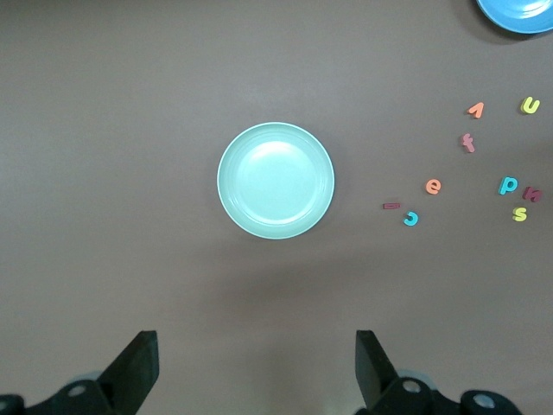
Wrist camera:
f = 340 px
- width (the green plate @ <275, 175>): 0.196 m
